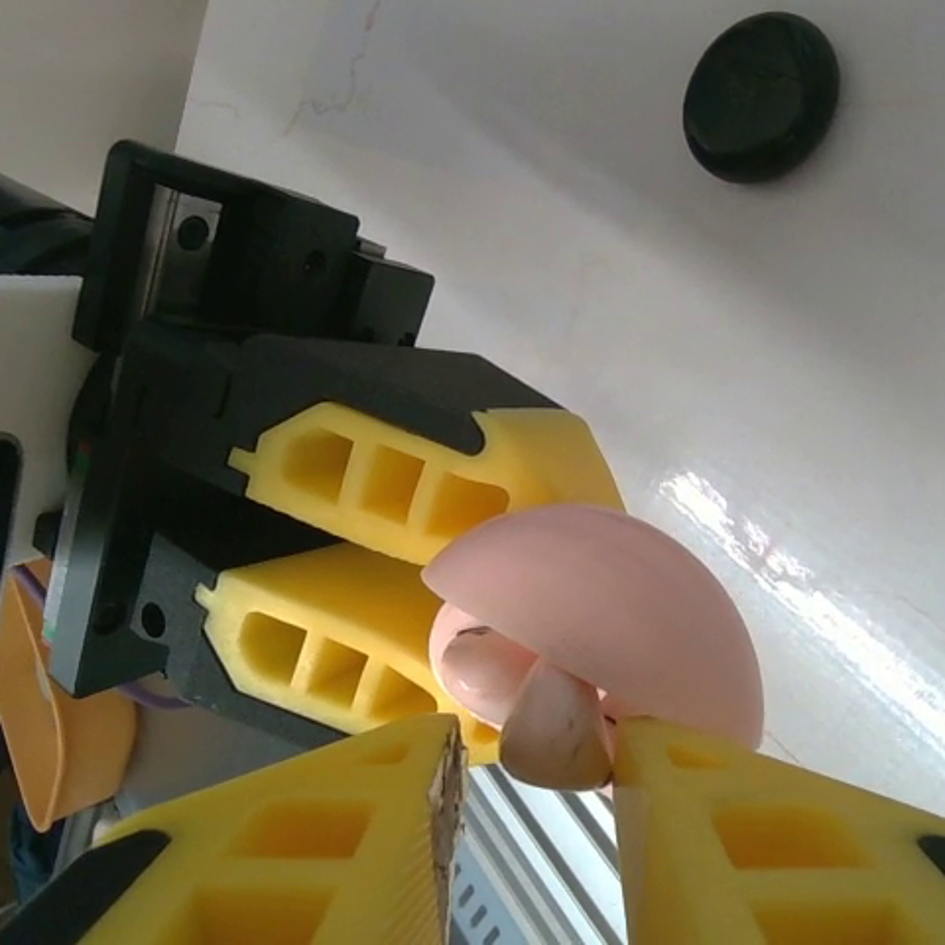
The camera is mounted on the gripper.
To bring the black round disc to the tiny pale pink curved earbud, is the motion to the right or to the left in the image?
left

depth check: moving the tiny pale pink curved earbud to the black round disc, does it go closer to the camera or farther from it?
farther

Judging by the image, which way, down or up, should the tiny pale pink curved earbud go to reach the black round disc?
up

